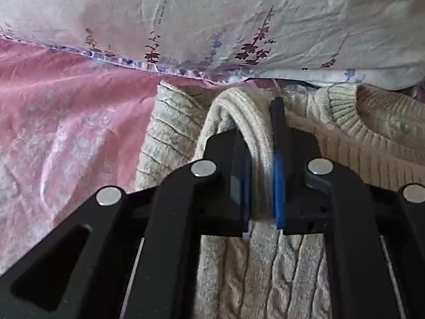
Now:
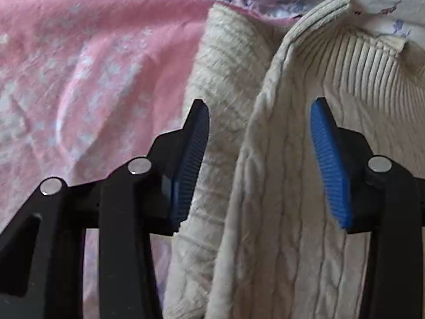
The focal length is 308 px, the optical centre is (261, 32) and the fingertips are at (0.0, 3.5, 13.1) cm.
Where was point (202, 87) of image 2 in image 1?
[149, 155]
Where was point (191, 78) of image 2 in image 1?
[142, 147]
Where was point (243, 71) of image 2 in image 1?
[183, 139]
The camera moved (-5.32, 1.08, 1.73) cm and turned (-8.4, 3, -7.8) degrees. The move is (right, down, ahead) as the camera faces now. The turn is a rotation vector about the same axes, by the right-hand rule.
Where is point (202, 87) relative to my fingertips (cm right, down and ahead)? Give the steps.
Match in image 1: (149, 155)
Lens distortion: too large to triangulate
Depth by eye ≈ 15.1 cm
Right of the camera = (x - centre x) * depth / focal length = (202 - 261) * 15.1 / 308 = -2.9 cm
Down from the camera = (y - centre y) * depth / focal length = (87 - 32) * 15.1 / 308 = 2.7 cm
From the fingertips = (right, down, depth) - fingertips = (-2.9, 2.7, 15.1) - (0.0, 3.5, 13.1) = (-2.9, -0.8, 2.0) cm
Is that point where the fingertips would close? no
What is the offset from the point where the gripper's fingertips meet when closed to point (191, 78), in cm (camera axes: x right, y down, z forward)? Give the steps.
Match in image 1: (142, 147)
Lens distortion: too large to triangulate
Depth by eye ≈ 15.6 cm
Right of the camera = (x - centre x) * depth / focal length = (191 - 261) * 15.6 / 308 = -3.5 cm
Down from the camera = (y - centre y) * depth / focal length = (78 - 32) * 15.6 / 308 = 2.3 cm
From the fingertips = (right, down, depth) - fingertips = (-3.5, 2.3, 15.6) - (0.0, 3.5, 13.1) = (-3.5, -1.2, 2.5) cm
Is that point where the fingertips would close? no
